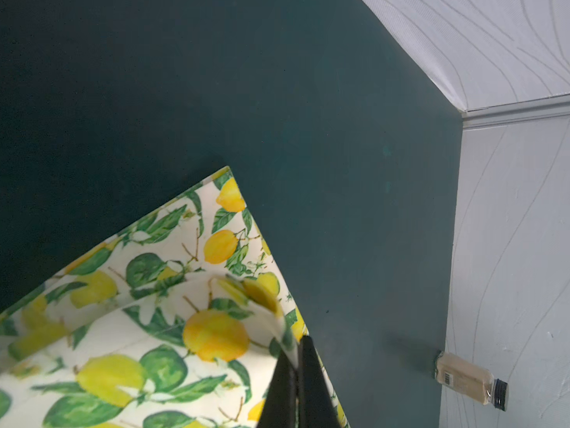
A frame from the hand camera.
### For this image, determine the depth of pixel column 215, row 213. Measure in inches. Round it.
7 inches.

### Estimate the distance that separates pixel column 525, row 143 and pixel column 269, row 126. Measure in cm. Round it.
55 centimetres.

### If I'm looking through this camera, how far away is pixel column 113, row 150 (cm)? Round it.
14 centimetres.

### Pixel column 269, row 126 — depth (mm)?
203 millimetres.

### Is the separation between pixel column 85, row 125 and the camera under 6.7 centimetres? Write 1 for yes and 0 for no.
0

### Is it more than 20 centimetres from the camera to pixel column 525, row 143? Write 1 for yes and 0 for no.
1

